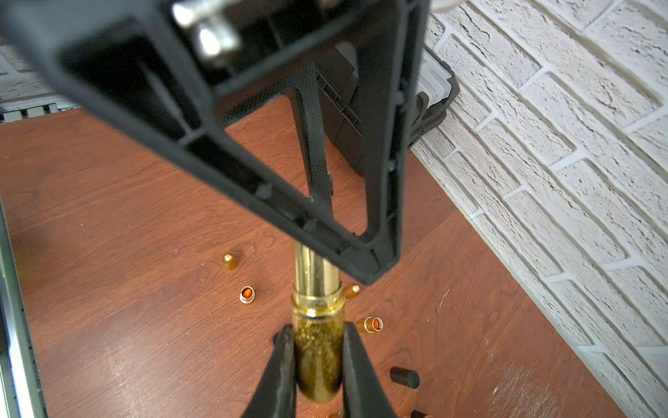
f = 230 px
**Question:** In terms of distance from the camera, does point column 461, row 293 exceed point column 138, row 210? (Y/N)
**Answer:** Y.

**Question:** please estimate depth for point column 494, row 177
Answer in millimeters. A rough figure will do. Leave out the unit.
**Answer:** 483

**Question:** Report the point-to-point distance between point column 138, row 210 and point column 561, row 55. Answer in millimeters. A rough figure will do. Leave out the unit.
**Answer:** 680

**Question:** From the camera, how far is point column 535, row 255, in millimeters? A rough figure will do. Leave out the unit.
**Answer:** 477

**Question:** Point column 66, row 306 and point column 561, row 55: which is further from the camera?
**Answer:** point column 561, row 55

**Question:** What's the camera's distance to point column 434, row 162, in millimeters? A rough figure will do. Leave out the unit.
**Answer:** 577

